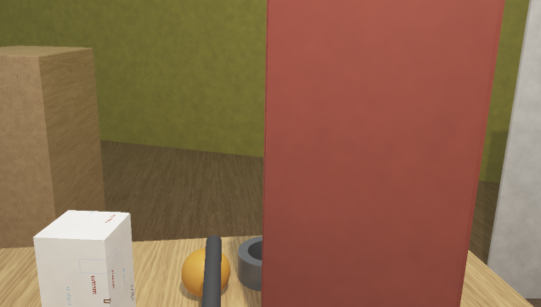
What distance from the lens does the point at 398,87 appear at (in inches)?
17.17

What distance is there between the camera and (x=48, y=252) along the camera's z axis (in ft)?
1.583

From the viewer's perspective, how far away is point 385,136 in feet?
1.493

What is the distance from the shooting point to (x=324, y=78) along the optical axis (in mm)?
470

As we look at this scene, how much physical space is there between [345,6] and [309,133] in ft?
0.479

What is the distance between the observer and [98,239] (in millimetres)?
475

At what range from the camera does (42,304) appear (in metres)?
0.501

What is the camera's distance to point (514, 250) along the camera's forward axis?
1.655 m

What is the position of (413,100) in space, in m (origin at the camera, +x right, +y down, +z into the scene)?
(0.148, -0.055, 0.433)

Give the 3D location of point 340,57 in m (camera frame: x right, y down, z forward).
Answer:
(0.076, -0.104, 0.457)

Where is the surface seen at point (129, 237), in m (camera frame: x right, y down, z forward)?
(-0.173, 0.103, 0.544)

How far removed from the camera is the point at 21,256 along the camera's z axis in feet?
2.773

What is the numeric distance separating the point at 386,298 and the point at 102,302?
1.062ft

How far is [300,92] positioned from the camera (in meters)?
0.487
